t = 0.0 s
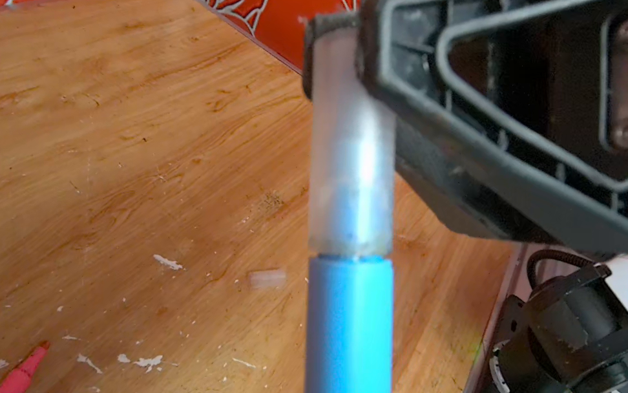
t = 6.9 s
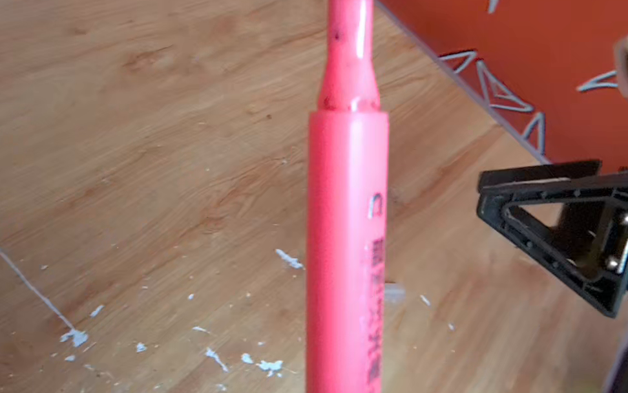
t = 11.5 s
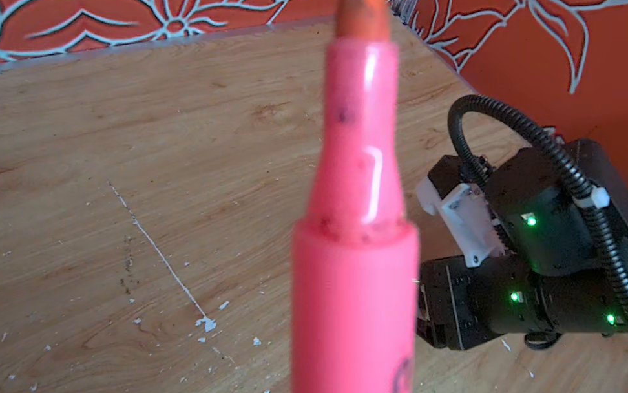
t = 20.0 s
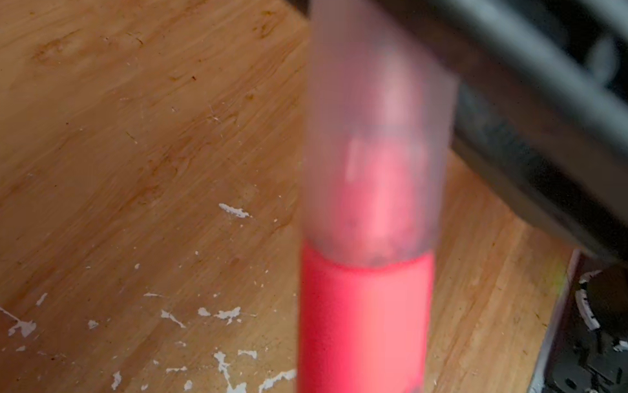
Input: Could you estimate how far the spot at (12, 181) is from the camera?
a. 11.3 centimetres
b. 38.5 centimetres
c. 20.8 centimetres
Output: b
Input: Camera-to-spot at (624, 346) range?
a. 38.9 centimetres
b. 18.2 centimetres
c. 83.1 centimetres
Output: a
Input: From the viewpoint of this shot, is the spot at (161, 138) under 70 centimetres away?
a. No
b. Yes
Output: b
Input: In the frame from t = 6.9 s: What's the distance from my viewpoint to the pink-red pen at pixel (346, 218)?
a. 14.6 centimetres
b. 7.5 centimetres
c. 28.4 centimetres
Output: b
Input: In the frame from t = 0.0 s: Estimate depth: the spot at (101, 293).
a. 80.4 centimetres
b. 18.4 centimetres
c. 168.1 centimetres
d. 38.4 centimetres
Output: d
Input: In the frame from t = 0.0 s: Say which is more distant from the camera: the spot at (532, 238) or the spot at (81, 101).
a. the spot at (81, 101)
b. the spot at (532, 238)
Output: a
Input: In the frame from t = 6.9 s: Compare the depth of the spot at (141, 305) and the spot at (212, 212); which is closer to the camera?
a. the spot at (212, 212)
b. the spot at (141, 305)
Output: b
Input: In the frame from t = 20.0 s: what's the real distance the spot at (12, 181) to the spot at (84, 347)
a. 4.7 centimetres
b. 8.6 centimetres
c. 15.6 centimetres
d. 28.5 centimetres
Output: c
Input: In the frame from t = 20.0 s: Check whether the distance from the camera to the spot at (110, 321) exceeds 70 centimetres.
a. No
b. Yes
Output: a
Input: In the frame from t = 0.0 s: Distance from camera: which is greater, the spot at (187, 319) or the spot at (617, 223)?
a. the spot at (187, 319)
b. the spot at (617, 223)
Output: a
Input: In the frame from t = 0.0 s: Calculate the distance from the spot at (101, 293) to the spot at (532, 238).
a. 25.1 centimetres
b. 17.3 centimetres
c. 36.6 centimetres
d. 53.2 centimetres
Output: c
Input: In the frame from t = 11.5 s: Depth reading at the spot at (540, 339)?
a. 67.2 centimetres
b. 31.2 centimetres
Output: b
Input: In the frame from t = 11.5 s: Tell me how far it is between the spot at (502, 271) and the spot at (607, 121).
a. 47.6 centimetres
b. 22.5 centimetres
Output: a
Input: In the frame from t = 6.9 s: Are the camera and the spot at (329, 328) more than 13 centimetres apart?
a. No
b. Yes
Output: a
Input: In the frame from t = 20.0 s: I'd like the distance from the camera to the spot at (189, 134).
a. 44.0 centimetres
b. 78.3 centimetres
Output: a
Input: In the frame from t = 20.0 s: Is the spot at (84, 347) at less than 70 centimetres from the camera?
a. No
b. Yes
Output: b
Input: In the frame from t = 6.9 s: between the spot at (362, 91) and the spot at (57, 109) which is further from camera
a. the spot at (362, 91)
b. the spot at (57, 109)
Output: b
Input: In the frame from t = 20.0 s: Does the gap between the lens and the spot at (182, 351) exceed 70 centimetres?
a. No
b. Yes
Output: a
